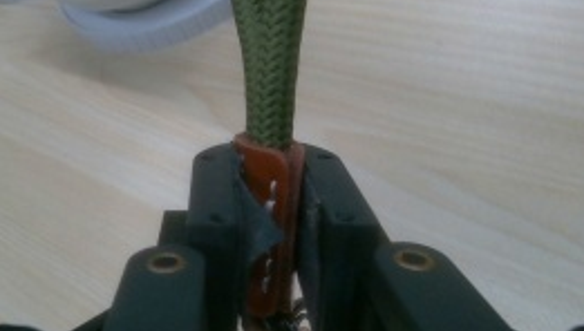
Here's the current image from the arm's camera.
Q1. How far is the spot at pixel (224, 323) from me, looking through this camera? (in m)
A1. 0.077m

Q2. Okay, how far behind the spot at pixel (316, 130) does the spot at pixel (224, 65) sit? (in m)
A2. 0.036m

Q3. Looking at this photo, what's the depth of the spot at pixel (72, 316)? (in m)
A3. 0.206m

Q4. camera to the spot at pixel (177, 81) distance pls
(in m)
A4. 0.266m

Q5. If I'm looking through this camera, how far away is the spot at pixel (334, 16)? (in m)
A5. 0.264m

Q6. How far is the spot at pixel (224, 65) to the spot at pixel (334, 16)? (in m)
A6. 0.064m

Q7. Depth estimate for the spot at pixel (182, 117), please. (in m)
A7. 0.252m

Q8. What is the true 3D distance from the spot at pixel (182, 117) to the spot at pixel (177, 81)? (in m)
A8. 0.027m

